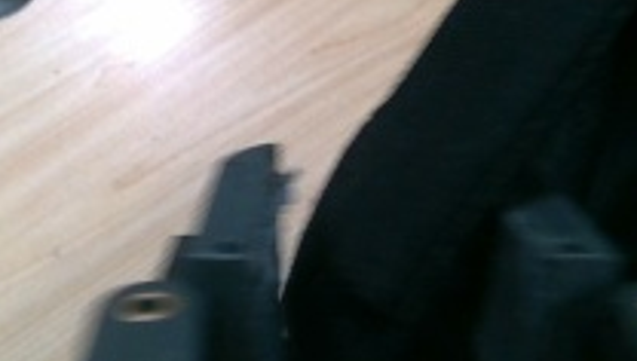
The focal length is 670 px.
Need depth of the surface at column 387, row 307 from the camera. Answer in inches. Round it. ~4 in
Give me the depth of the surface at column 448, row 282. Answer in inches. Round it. ~4 in
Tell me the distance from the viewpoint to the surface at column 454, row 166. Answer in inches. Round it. ~4 in
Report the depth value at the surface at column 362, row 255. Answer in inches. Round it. ~4 in
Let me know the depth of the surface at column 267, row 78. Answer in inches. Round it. ~12 in
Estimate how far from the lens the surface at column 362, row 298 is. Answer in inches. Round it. ~4 in
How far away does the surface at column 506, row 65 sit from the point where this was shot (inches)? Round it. ~4 in
